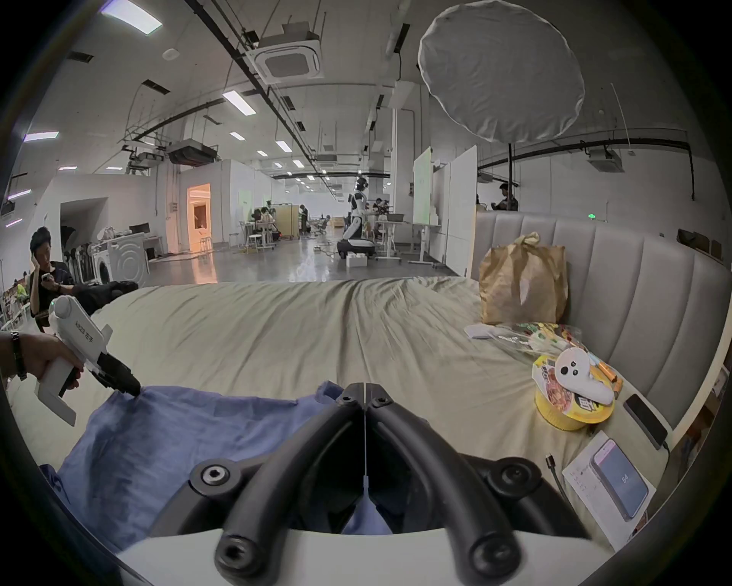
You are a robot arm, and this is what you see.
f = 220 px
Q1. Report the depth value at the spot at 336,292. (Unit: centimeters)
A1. about 81.4 cm

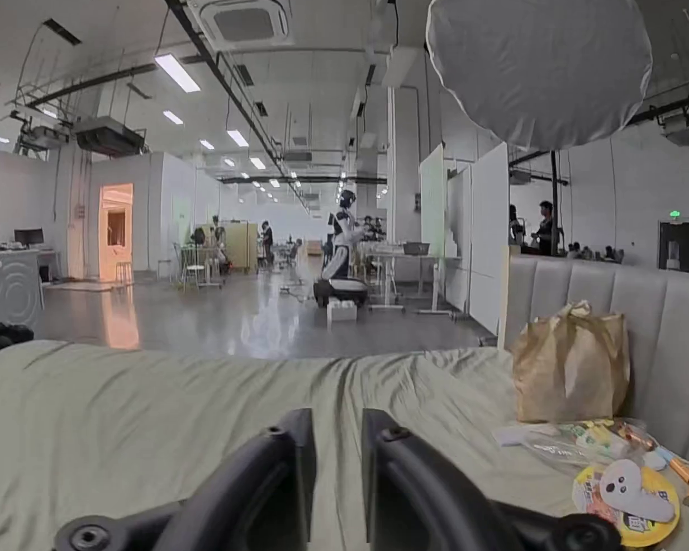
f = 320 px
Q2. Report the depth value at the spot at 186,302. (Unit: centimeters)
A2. about 438.9 cm

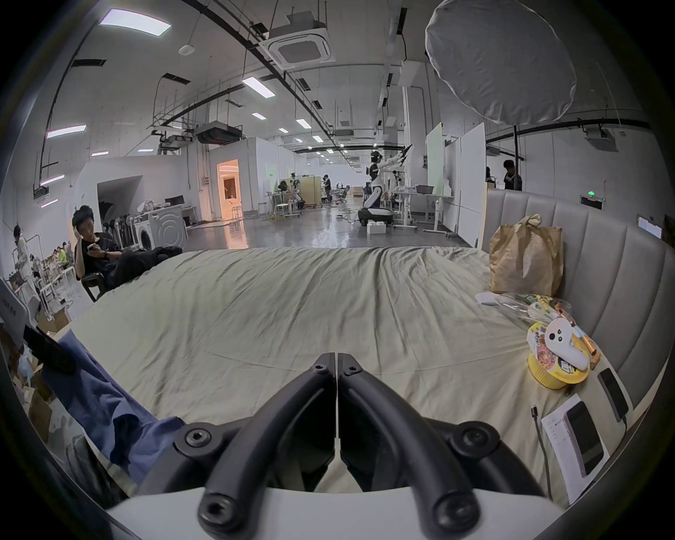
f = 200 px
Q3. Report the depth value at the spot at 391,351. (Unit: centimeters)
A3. about 37.4 cm

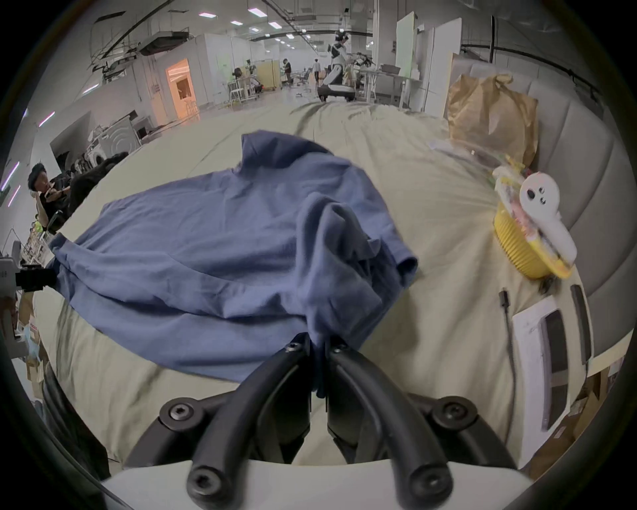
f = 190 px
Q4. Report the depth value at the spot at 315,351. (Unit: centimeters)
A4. about 9.2 cm

